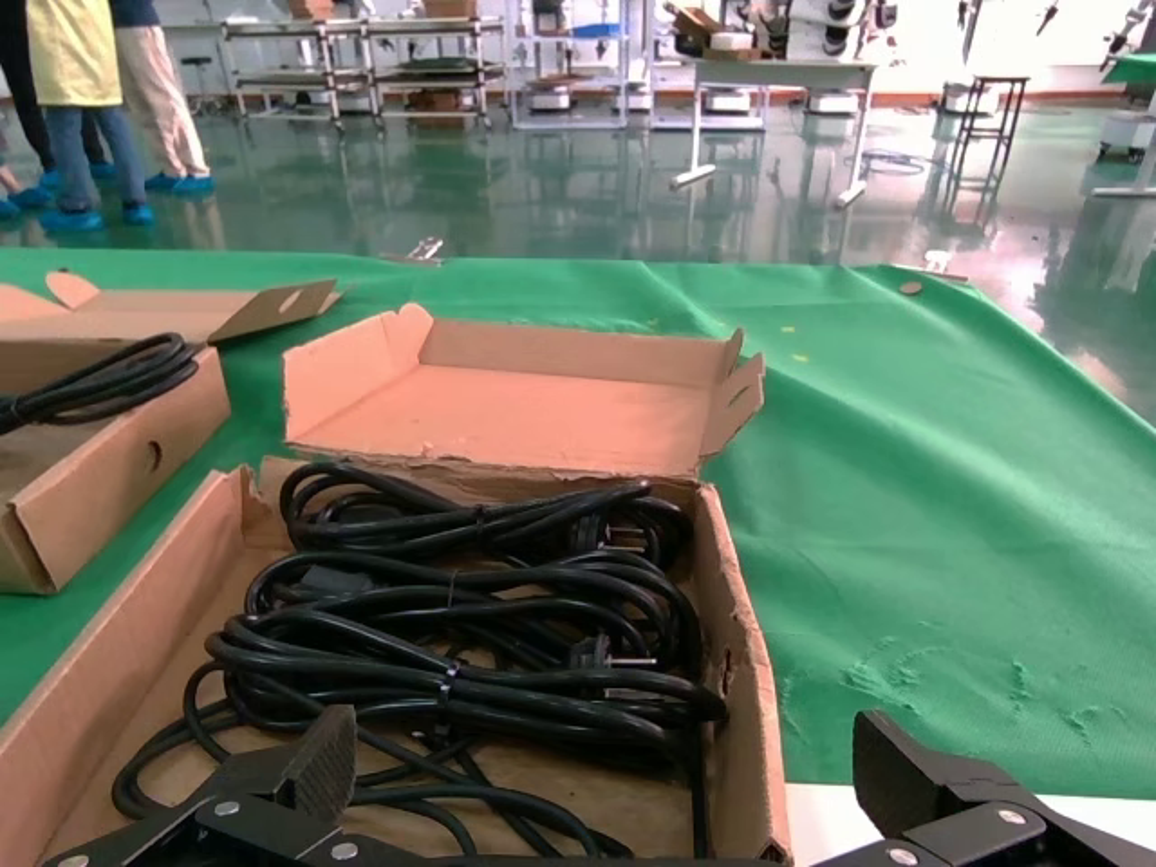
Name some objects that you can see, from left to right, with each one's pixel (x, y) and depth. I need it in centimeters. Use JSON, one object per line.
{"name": "brown cardboard box", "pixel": [64, 492], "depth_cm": 33.9}
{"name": "black power cable", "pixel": [139, 372], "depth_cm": 39.9}
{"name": "metal shelf cart", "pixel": [324, 76], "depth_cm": 498.0}
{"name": "brown cardboard box", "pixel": [421, 100], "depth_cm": 513.6}
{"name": "brown cardboard box", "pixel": [466, 410], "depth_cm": 45.9}
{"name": "metal shelf cart", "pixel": [477, 73], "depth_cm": 481.5}
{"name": "metal shelf cart", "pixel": [535, 65], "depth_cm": 485.0}
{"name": "black power cable", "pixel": [557, 624], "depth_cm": 29.8}
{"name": "metal shelf cart", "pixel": [755, 120], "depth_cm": 444.7}
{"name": "black stool", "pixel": [1003, 136], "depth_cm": 395.8}

